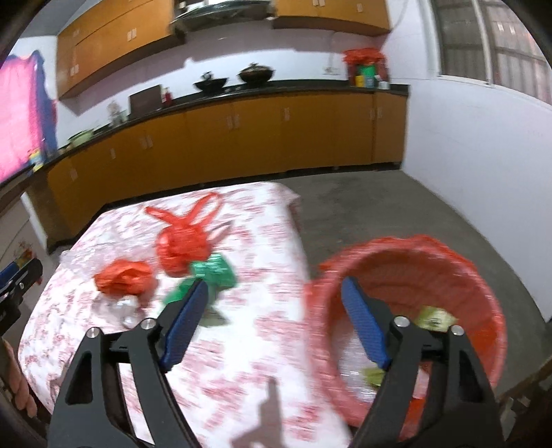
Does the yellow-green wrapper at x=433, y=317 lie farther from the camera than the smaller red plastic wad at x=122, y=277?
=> yes
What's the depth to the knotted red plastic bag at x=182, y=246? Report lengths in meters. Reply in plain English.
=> Estimated at 0.272 meters.
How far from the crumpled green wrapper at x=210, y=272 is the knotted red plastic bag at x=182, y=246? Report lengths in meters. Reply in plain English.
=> I get 0.060 meters.
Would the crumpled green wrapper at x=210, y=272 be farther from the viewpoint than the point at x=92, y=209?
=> no
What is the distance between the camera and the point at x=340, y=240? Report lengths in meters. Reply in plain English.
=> It's 1.087 meters away.
